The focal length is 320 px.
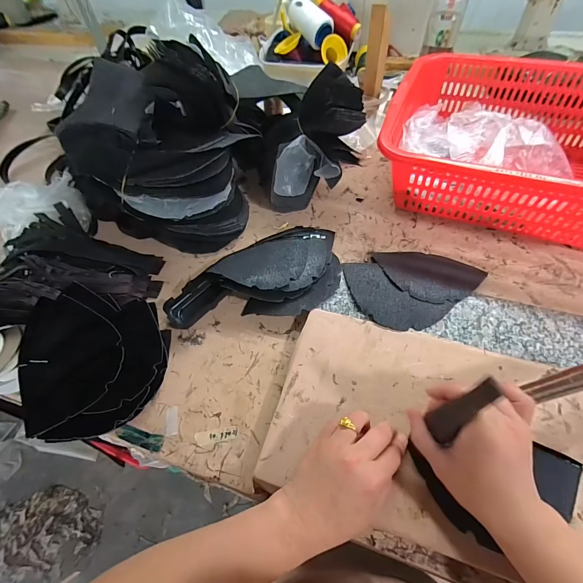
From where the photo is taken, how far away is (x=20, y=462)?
39.69 inches

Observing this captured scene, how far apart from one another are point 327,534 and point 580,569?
0.590 ft

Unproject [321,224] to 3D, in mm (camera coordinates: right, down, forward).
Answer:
(53, -116, 557)

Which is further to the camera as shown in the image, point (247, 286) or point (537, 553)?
point (247, 286)

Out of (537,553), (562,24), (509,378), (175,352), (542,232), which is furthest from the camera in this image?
(562,24)

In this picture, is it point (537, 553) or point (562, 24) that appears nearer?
point (537, 553)

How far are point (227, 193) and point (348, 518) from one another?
43.5 cm

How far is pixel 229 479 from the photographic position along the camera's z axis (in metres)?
0.348

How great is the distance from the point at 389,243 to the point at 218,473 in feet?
1.331

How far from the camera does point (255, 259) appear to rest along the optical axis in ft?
1.541

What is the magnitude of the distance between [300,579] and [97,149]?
0.551 meters

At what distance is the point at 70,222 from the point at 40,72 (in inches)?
28.15

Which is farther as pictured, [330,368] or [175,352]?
[175,352]

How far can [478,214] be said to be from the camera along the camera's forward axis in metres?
0.498

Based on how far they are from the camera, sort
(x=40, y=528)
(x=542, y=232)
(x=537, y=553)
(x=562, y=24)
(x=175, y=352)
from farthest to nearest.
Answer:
1. (x=562, y=24)
2. (x=40, y=528)
3. (x=542, y=232)
4. (x=175, y=352)
5. (x=537, y=553)

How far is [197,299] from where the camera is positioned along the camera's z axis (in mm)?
472

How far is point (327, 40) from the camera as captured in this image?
0.661 m

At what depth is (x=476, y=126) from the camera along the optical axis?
20.50 inches

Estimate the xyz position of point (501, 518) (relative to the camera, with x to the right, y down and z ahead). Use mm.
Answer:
(160, 173, 244)

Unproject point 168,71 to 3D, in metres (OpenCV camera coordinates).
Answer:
(-0.191, -0.342, 0.498)

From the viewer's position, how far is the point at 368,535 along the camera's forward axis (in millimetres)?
312

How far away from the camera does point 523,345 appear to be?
39.2cm

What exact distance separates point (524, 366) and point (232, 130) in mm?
547
